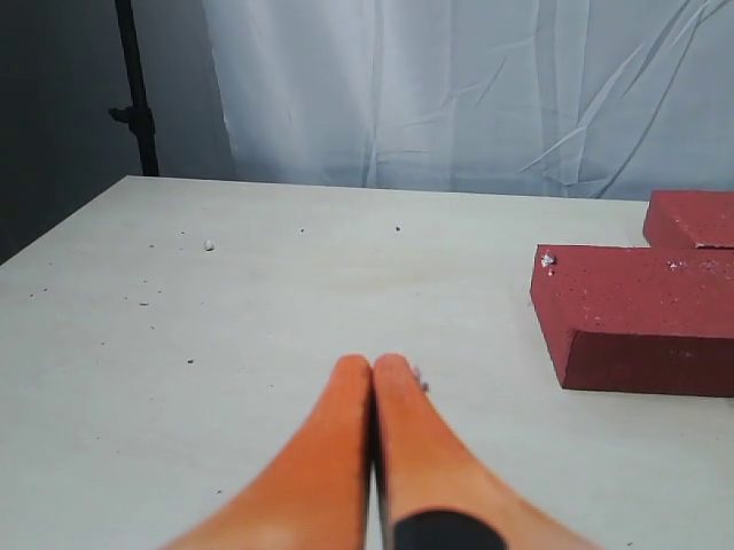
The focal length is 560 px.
What distance is the point at (281, 446) from the camera at? Roughly is fine. Answer in a sentence.
=> The camera sees the point at (281, 446) at a depth of 0.35 m.
Compute the depth of the point at (103, 505) in camera coordinates. Roughly is fine. Answer in a sentence.
=> In this image, the depth of the point at (103, 505) is roughly 0.32 m.
What distance is the point at (21, 119) from the camera at? Roughly is fine. Answer in a sentence.
=> Seen from the camera, the point at (21, 119) lies at a depth of 0.78 m.
Estimate, in the real 3D scene, the distance from the point at (615, 109) to the point at (259, 489). Roughly is fine. Answer in a sentence.
=> In the real scene, the point at (615, 109) and the point at (259, 489) are separated by 0.68 m, point to point.
The point at (615, 109) farther than the point at (259, 489) by? Roughly is fine. Answer in a sentence.
=> Along the depth axis, the point at (615, 109) lies beyond the point at (259, 489) by 0.58 m.
What's the camera depth reading for the point at (149, 358)? Roughly is fine. Answer in a sentence.
=> In this image, the depth of the point at (149, 358) is roughly 0.42 m.
What is the depth value of the point at (504, 359)? Roughly is fine. Answer in a sentence.
=> The camera depth at the point at (504, 359) is 0.42 m.
